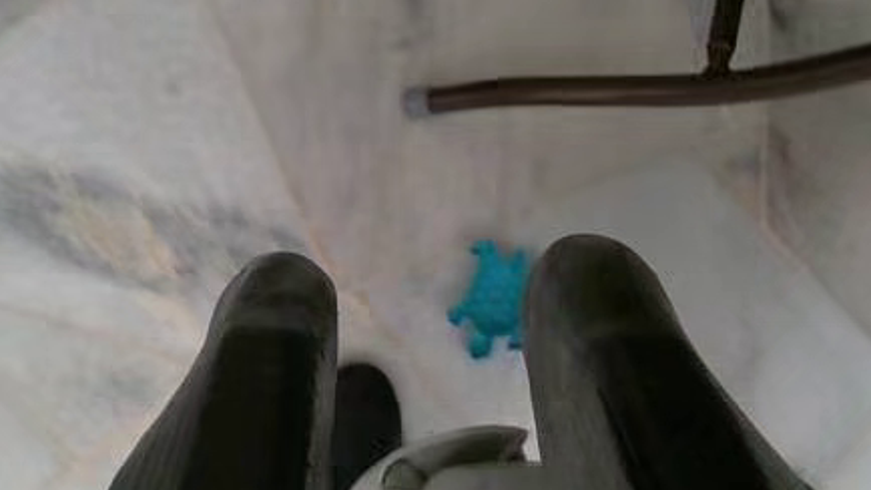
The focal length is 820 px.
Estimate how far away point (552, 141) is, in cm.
66.0
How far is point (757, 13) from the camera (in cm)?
68.7
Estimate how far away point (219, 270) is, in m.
0.633
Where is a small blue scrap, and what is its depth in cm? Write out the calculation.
Position in the image: (490, 300)
Edge pixels: (480, 357), (497, 244)
Size in pixels = sqrt((497 - 480)^2 + (357 - 244)^2) = 114 px
Real size ≈ 8.9 cm
Distance = focal length * real size / size in pixels = 820 * 8.9 / 114 = 64.0 cm
